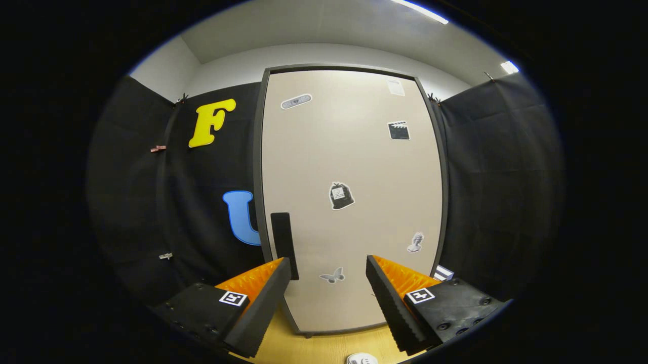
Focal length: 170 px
front-most of pixel (301, 251), pixel (228, 286): pixel (228, 286)
sensor-to-black vertical handle near (284, 245) distance: 27 cm
pixel (228, 286) distance from the black vertical handle near (284, 245): 19 cm
closest between pixel (382, 250) and pixel (216, 261): pixel (382, 250)
the shoe cabinet near (350, 167) depth from viewpoint: 28 cm
distance camera to pixel (395, 93): 29 cm
